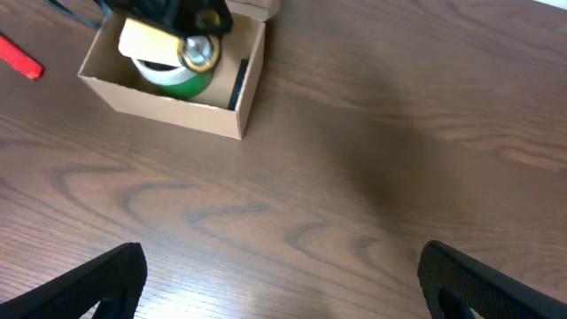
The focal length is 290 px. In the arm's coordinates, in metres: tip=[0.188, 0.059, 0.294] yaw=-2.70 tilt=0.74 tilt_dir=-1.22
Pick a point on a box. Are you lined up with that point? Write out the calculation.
Box: pixel (109, 73)
Going straight down, the gripper lands at: (262, 253)
Gap right in the image ≈ -0.208 m
Gap up in the image ≈ 0.222 m
Image right, in the arm's axes = (cos(yaw), sin(yaw)) = (cos(-2.70), sin(-2.70)) = (-0.904, -0.427)
Image up, in the arm's axes = (-sin(yaw), cos(yaw)) = (0.427, -0.904)
Move = gap right · image right + gap up · image up = -0.208 · (-0.904, -0.427) + 0.222 · (0.427, -0.904) = (0.283, -0.112) m
Goal = tip + move = (0.188, 0.059) + (0.283, -0.112) = (0.471, -0.053) m
Length of the move = √(0.283² + (-0.112)²) = 0.304 m
Lined up (within 0.02 m)? 0.304 ≥ 0.02, so no
